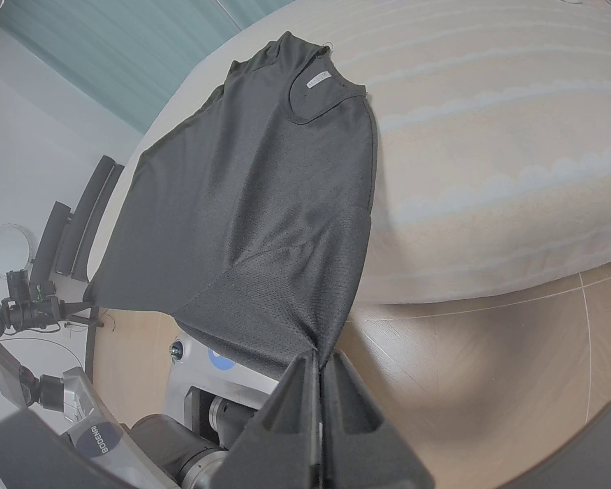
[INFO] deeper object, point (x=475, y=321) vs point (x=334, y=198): point (x=475, y=321)
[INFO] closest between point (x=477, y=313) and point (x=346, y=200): point (x=346, y=200)
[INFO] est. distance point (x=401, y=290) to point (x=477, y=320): 37.9 centimeters
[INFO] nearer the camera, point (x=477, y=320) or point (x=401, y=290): point (x=401, y=290)
